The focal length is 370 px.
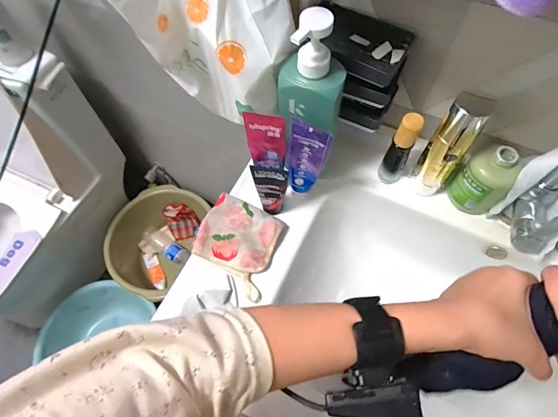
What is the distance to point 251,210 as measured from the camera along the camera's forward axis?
1.849 feet

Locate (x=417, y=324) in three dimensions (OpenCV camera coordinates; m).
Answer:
(0.105, 0.088, 0.285)

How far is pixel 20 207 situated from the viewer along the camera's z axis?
112.7cm

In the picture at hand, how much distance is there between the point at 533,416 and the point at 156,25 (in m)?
0.762

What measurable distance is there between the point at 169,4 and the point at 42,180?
2.994 ft

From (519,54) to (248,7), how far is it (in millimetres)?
318

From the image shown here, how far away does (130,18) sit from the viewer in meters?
0.387

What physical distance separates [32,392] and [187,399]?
84 millimetres

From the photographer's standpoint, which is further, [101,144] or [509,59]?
[101,144]

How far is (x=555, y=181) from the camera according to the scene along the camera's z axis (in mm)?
488

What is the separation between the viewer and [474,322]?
0.923 ft

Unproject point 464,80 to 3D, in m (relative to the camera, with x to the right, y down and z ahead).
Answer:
(0.244, -0.169, 0.494)

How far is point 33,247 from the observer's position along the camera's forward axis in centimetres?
99.2

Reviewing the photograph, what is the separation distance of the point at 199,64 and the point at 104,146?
0.760 metres

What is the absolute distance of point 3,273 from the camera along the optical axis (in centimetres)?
97.6

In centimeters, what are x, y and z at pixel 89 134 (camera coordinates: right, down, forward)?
(-52.7, -20.5, 102.8)

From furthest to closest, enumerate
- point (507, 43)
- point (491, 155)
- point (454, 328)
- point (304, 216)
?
point (304, 216) > point (491, 155) > point (507, 43) > point (454, 328)

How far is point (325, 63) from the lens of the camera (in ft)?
1.371

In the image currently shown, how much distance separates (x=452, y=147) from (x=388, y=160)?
0.103 meters

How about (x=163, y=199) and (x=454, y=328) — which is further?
(x=163, y=199)

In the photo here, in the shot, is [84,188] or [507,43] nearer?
[507,43]

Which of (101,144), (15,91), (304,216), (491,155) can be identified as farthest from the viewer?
(101,144)

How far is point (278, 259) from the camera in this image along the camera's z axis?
0.556 m
